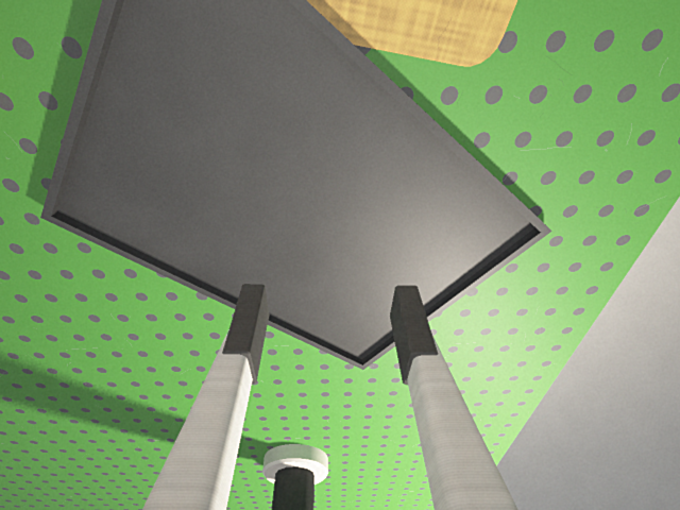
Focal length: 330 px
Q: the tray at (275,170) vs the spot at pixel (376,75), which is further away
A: The tray at (275,170).
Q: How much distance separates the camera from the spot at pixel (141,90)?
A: 17.8 centimeters.
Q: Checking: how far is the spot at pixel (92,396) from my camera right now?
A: 35.9 centimeters.
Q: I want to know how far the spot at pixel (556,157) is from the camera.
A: 21.6 centimeters.
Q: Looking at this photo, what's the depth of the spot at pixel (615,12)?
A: 17.1 centimeters.
